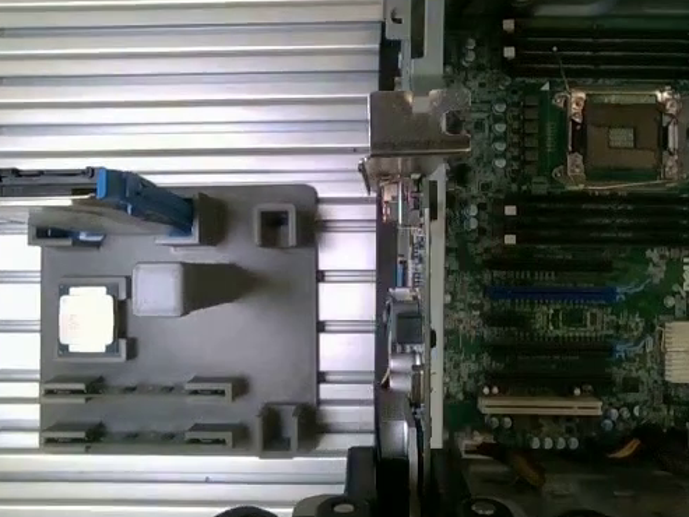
Q1. Need depth of the spot at pixel column 270, row 200 from the camera. Measure in centimeters. Roughly is fine. Leave out the unit.
A1. 43

Q2. Need depth of the spot at pixel column 530, row 315 from the camera. Measure in centimeters. Roughly is fine. Leave out the unit.
A2. 40

Q3. Need depth of the spot at pixel column 387, row 49 from the camera. Measure in centimeters. Roughly is fine. Leave out the unit.
A3. 41

Q4. Need depth of the spot at pixel column 316, row 34 from the camera. Measure in centimeters. Roughly is fine. Leave out the unit.
A4. 44

Q5. Need depth of the spot at pixel column 285, row 249 from the camera. Measure in centimeters. Roughly is fine. Leave out the unit.
A5. 43

Q6. Need depth of the spot at pixel column 7, row 28 from the camera. Measure in centimeters. Roughly is fine. Leave out the unit.
A6. 46

Q7. Is the gap between the camera and the spot at pixel column 604, row 354 smaller than 20cm? Answer yes or no.
A7. No

